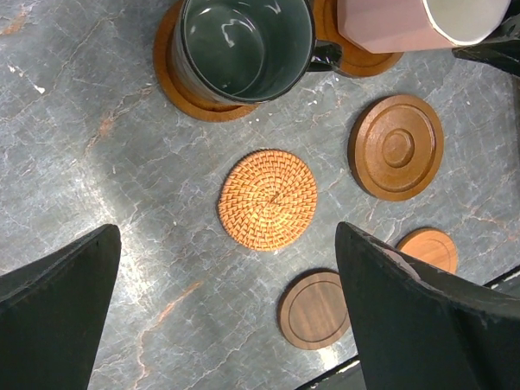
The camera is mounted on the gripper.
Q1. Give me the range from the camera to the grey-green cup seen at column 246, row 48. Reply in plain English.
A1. The grey-green cup seen at column 246, row 48 appears at a camera distance of 32.1 cm.

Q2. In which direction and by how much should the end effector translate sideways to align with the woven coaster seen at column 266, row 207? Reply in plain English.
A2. Relative to the jaws, the side-to-side position of the woven coaster seen at column 266, row 207 is 3.7 cm right.

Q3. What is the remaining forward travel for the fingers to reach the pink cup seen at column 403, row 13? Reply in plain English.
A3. Moving straight along its axis, the tool tip reaches the level of the pink cup seen at column 403, row 13 after 17.1 cm.

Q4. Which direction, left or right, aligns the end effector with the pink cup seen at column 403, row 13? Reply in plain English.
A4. The pink cup seen at column 403, row 13 lies to the gripper's right.

